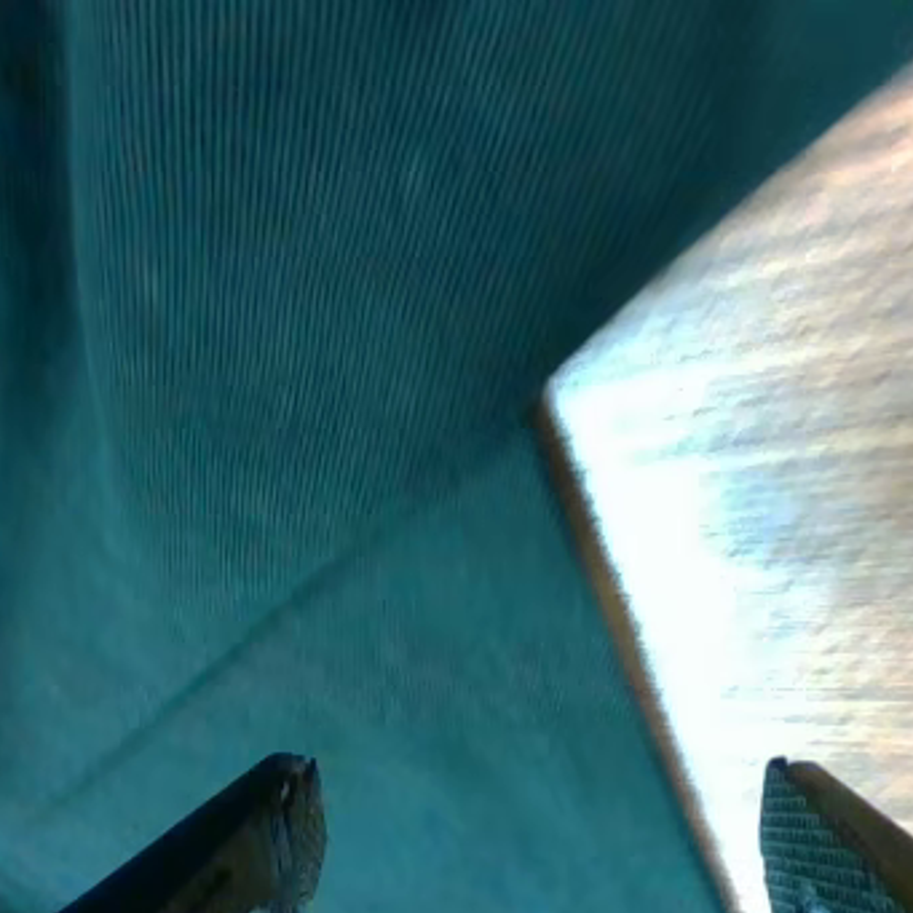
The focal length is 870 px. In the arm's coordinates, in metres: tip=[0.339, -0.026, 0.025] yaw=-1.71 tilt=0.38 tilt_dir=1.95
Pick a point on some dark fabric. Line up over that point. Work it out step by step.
Dark fabric: at (159, 266)
Where the gripper would land: (628, 578)
Error right in the picture: about -0.062 m
Error up in the picture: about 0.042 m
Picture right, in the arm's axes = (cos(yaw), sin(yaw)) = (cos(-1.71), sin(-1.71)) = (-0.139, -0.990)
Picture up, in the arm's axes = (-sin(yaw), cos(yaw)) = (0.990, -0.139)
Move = error right * picture right + error up * picture up = -0.062 * (-0.139, -0.990) + 0.042 * (0.990, -0.139) = (0.050, 0.056) m
New position = tip + move = (0.339, -0.026) + (0.050, 0.056) = (0.389, 0.030) m
Distance to move = sqrt(0.050^2 + 0.056^2) = 0.075 m
Lined up before moving (within 0.02 m)? 0.075 >= 0.02, so no
